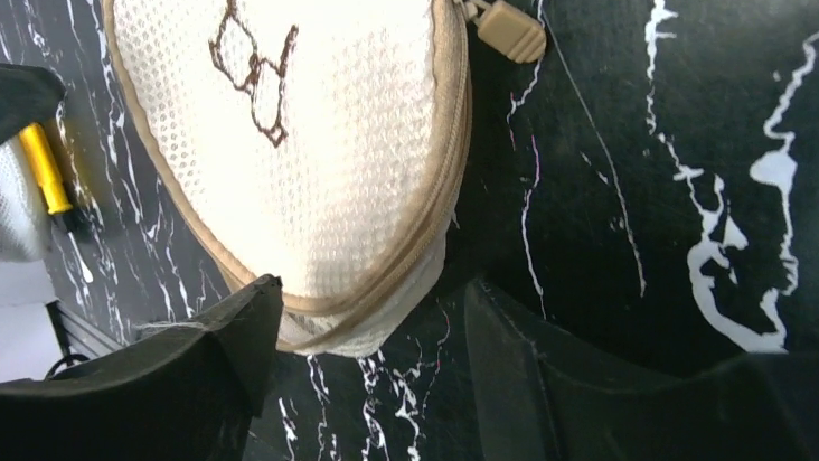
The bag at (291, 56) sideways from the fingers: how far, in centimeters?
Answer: left: 2.2
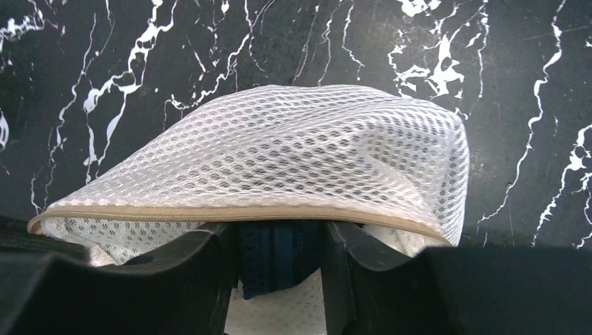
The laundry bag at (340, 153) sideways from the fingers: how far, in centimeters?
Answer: right: 2.5
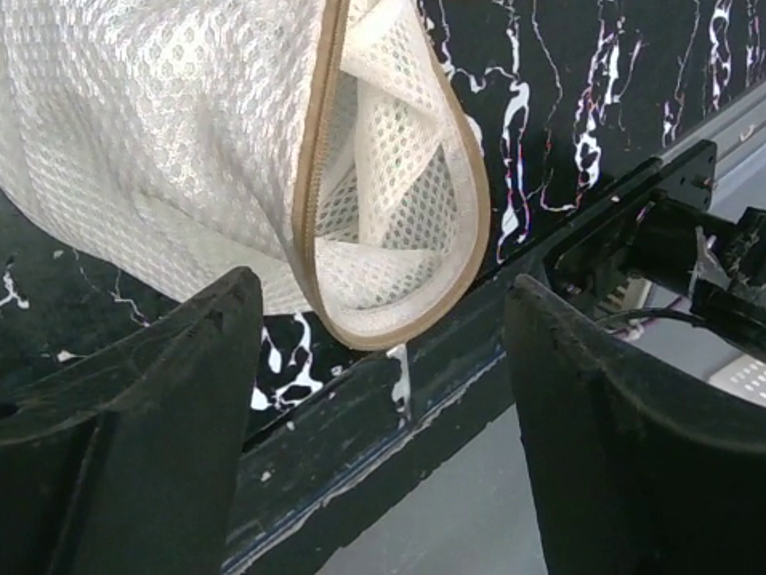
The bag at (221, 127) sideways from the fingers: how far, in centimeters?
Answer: left: 3.9
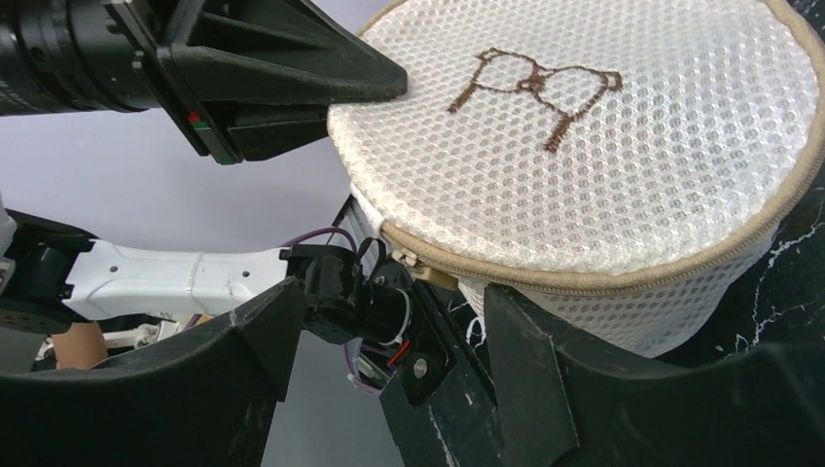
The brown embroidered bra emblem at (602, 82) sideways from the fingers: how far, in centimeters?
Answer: right: 7.7
